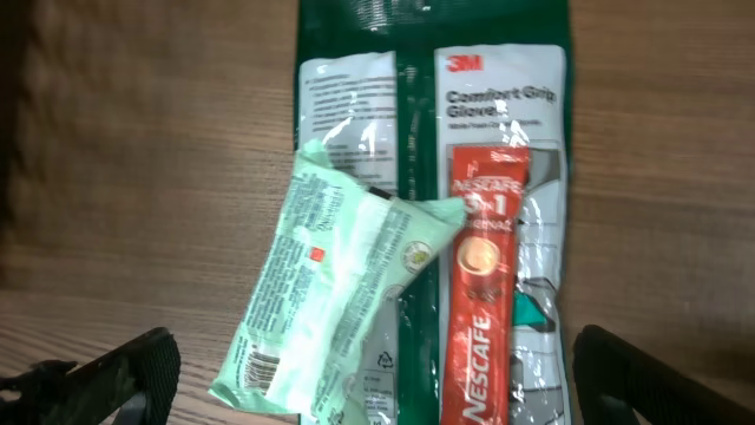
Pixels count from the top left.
> Tell me how much farther the gripper must advance to line up with the green packet at <360, 237>.
Close to 2.5 inches.
> how much do we shift the wrist sideways to center the fingers on the green packet at <360, 237>
Something like 0.3 inches left.
